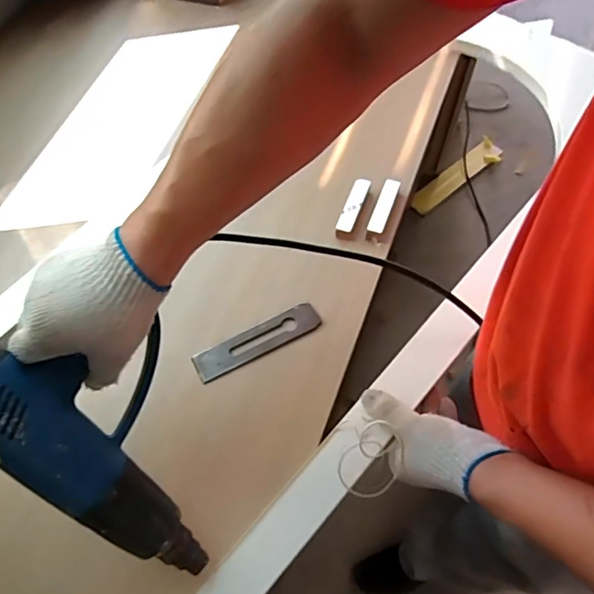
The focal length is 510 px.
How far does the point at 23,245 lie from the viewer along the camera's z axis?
0.697 metres

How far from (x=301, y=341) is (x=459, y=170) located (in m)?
1.371

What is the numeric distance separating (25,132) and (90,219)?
0.804 feet

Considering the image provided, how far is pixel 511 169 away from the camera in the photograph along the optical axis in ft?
5.956

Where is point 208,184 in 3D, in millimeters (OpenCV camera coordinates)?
(-66, -81, 381)

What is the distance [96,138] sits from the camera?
0.817 m

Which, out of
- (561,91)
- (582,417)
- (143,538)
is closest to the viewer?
(582,417)

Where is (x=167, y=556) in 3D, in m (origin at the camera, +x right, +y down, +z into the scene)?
(-0.115, 0.230, 0.429)

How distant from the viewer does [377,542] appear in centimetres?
114.7

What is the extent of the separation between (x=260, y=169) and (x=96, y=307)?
161mm

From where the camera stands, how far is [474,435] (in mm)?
483

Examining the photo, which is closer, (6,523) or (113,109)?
(6,523)

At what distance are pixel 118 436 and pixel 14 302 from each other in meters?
0.298

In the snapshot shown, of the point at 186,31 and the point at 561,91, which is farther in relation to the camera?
the point at 186,31

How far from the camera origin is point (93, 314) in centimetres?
37.5

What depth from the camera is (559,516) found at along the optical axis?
1.277 feet

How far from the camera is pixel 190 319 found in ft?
1.993

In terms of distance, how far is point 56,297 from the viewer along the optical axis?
379mm

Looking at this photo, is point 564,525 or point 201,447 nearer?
point 564,525

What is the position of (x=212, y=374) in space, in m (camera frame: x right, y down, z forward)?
(-0.100, 0.092, 0.589)

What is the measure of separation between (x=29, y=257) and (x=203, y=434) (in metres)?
0.373

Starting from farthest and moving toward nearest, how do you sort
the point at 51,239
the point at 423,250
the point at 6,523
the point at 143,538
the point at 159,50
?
the point at 423,250 > the point at 159,50 > the point at 51,239 > the point at 6,523 > the point at 143,538

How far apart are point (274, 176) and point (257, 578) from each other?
0.362 metres
